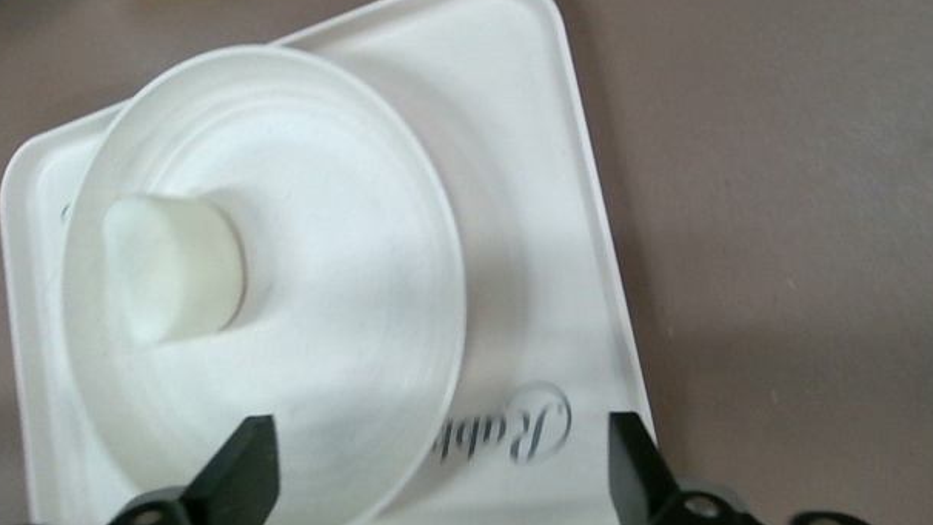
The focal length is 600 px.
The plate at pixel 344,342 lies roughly ten centimetres from the fingertips.
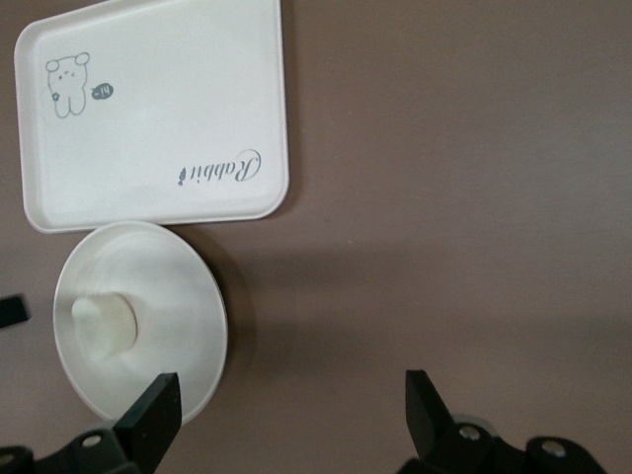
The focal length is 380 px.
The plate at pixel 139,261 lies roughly twenty-seven centimetres from the fingertips.
